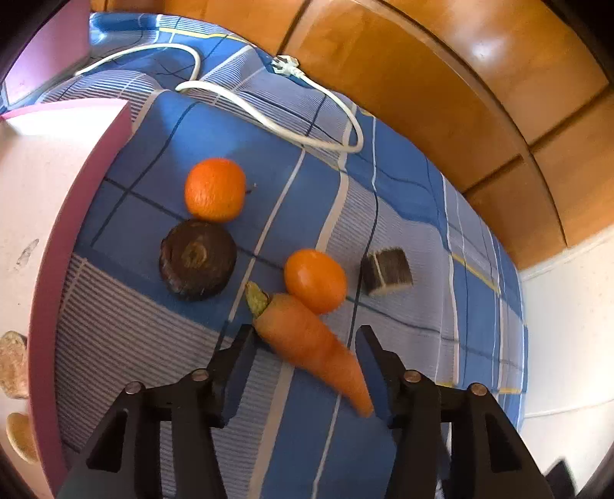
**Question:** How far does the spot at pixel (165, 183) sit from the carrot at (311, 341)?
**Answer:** Around 129 millimeters

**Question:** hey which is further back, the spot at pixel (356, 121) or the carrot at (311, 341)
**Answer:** The spot at pixel (356, 121)

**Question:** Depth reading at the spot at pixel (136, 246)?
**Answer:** Around 107 millimeters

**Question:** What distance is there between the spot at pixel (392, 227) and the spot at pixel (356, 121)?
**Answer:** Around 137 millimeters

